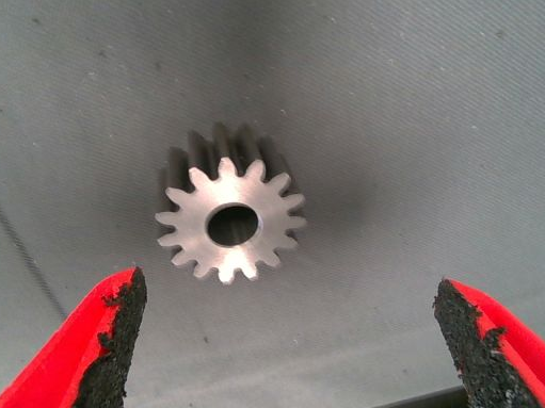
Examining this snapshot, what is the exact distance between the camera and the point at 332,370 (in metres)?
0.203

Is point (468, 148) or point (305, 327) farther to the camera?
point (305, 327)

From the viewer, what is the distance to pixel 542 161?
0.159 metres

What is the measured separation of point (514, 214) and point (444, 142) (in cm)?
5.3

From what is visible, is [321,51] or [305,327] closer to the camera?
[321,51]

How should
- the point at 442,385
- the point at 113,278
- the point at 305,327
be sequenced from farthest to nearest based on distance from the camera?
the point at 442,385 → the point at 305,327 → the point at 113,278

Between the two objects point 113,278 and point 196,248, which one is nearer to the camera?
point 113,278

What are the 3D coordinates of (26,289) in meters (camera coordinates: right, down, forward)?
(-0.087, 0.030, 0.143)

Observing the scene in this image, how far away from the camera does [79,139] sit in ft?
0.387

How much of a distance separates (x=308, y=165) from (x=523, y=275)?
0.405 ft

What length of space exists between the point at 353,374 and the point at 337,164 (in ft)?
0.394

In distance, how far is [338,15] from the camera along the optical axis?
115 millimetres

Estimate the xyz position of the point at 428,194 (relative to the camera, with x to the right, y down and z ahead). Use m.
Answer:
(0.058, -0.004, 0.156)

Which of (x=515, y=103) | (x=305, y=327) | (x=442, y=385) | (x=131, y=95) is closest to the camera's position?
(x=131, y=95)

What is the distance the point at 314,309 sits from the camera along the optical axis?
0.584ft

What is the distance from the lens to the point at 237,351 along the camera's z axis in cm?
18.3

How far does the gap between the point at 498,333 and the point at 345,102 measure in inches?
3.09

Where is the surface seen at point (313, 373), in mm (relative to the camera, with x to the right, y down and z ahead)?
(19, 81, 202)

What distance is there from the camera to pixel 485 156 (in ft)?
0.499

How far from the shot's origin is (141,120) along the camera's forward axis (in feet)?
0.391

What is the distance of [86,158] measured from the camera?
122mm

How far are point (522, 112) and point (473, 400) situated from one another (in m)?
0.104

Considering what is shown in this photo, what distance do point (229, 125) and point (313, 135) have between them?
2.7 centimetres
